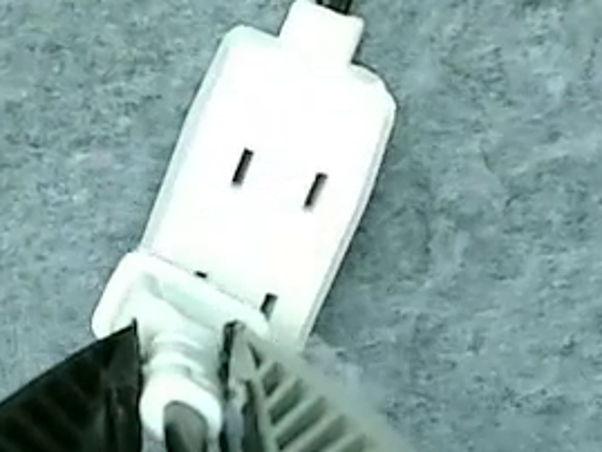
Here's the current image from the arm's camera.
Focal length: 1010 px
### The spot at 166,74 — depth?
161 mm

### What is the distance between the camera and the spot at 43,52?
158 mm

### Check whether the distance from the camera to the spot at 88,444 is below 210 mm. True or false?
True

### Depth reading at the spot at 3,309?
179 mm

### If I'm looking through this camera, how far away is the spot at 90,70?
160 mm

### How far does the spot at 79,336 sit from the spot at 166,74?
53 mm

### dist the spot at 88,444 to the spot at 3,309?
73 mm

